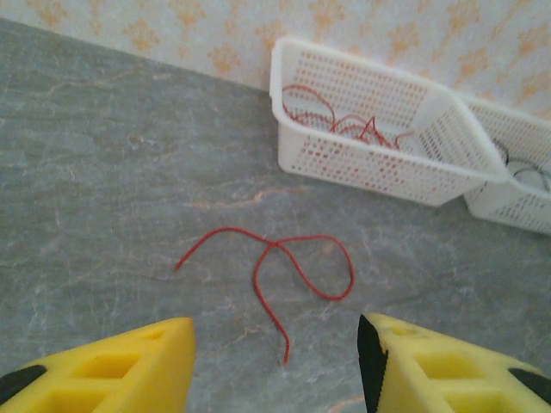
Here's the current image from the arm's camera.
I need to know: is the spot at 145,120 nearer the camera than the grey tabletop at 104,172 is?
No
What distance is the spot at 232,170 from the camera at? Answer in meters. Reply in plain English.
The spot at 232,170 has a depth from the camera of 0.472 m.
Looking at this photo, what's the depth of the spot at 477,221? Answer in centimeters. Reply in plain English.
The distance between the lens and the spot at 477,221 is 56.8 cm.
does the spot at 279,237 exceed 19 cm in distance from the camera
Yes
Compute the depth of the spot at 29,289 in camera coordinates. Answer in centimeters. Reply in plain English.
Relative to the camera, the spot at 29,289 sits at a depth of 29.8 cm.
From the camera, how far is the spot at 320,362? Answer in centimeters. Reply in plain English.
The camera sees the spot at 320,362 at a depth of 33.3 cm.
